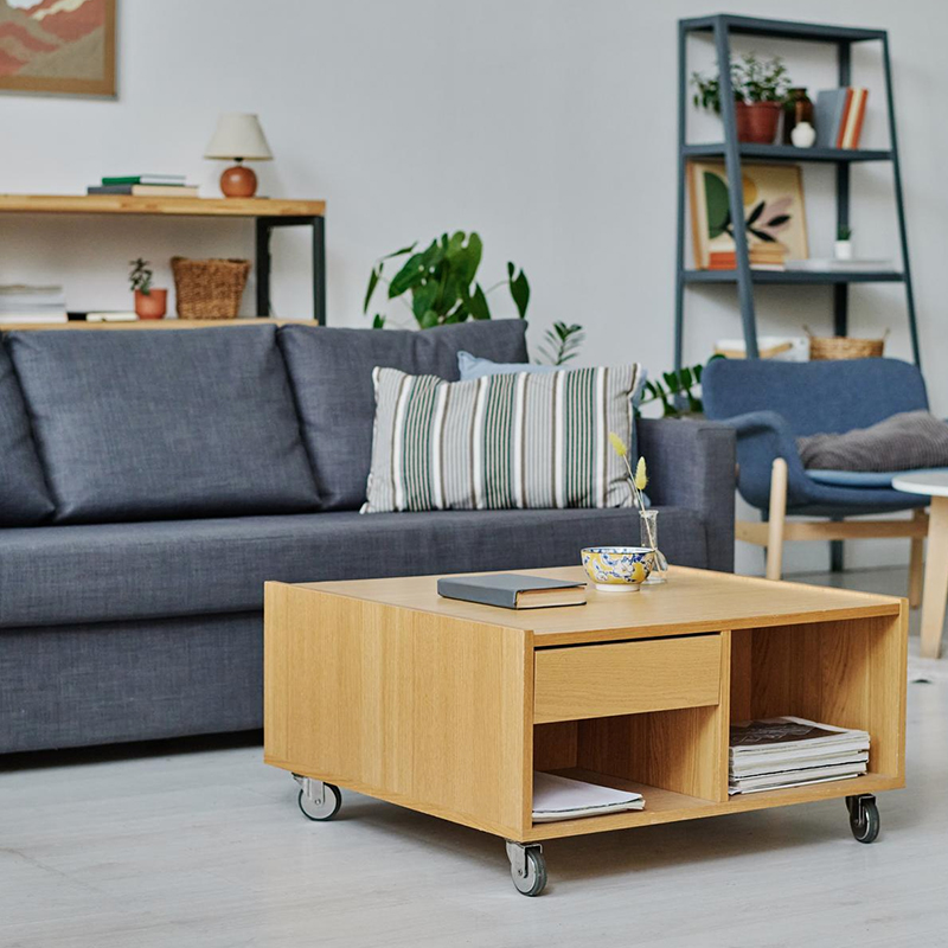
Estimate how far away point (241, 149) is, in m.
5.230
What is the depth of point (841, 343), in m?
6.492
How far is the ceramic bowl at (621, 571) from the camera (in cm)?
322.3
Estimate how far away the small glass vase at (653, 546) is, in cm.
333.8
